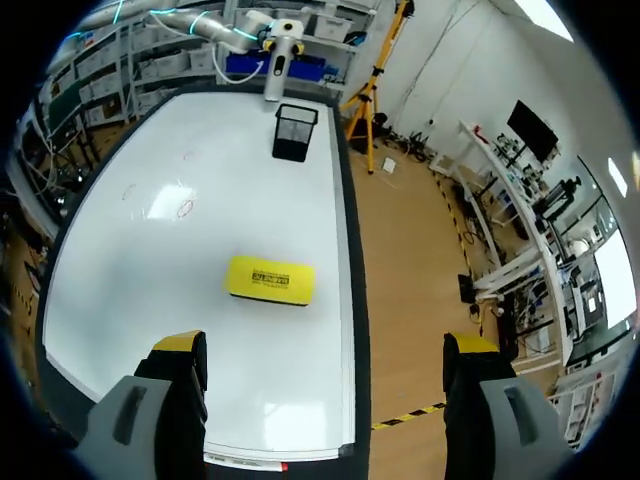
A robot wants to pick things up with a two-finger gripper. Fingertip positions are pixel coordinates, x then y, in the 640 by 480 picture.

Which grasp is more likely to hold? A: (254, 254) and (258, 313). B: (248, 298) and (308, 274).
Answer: A

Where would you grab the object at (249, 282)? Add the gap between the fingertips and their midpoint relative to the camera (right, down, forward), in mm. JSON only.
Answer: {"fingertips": [[260, 313], [283, 258]], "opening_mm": 84, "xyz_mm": [-69, 52, 266]}

